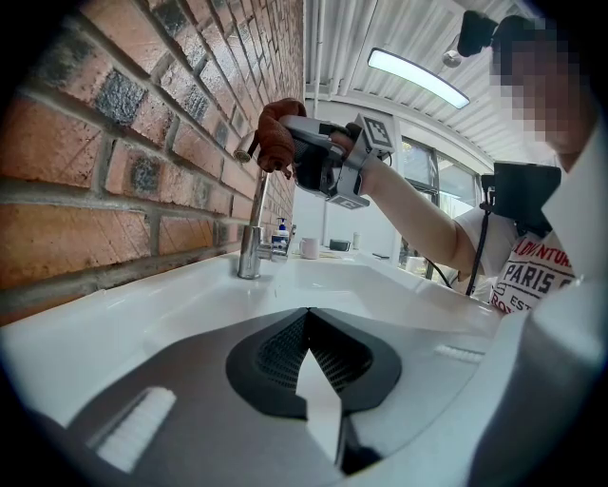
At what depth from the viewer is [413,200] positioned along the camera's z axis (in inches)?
7.32

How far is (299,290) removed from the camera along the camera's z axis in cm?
50.6

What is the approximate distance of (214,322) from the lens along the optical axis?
5.32 inches

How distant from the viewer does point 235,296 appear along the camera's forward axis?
19.9 cm

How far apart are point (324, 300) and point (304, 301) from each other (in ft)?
0.237

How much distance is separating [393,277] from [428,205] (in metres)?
0.301

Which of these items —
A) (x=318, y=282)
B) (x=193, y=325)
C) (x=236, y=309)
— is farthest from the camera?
(x=318, y=282)

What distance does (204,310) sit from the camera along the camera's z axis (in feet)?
0.478

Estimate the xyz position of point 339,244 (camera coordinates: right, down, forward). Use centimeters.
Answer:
(25.2, 2.1, 101.6)

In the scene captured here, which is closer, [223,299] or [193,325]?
[193,325]

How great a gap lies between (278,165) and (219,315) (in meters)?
0.197

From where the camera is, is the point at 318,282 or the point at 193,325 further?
the point at 318,282

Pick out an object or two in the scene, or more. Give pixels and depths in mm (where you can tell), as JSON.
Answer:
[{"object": "blue pump", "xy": [281, 231]}, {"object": "cloth", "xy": [275, 134]}, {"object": "white mug", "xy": [309, 248]}, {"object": "tall chrome sink faucet", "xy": [250, 237], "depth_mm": 255}]

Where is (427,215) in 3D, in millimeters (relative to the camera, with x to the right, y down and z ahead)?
(185, -40, 176)

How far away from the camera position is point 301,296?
0.468 meters

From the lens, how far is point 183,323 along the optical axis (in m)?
0.113

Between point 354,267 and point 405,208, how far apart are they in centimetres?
37.1

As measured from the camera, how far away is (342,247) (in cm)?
101.4
